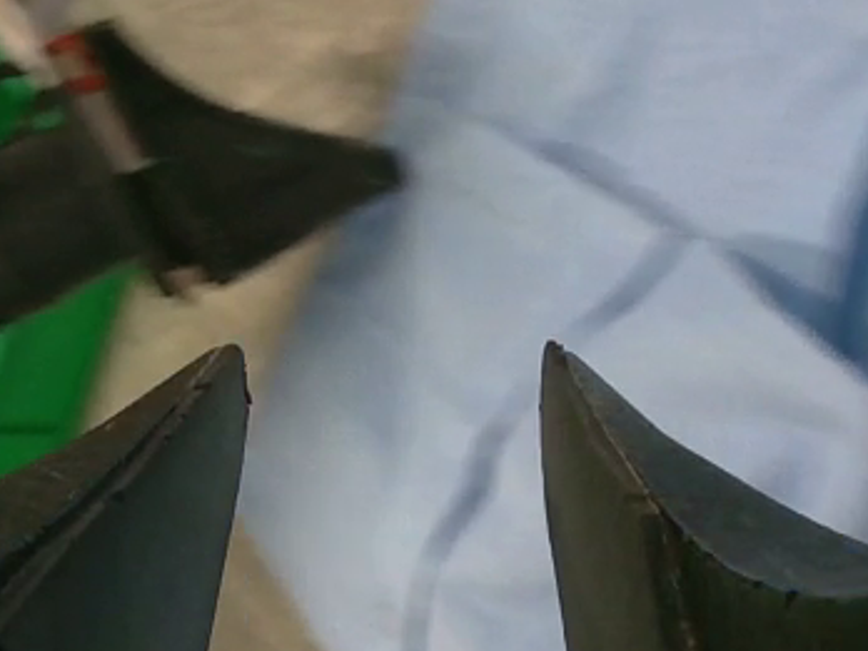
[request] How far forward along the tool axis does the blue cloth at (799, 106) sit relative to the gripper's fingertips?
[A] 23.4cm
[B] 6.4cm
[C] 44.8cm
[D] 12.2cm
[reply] D
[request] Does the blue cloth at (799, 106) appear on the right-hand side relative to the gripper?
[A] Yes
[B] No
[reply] A
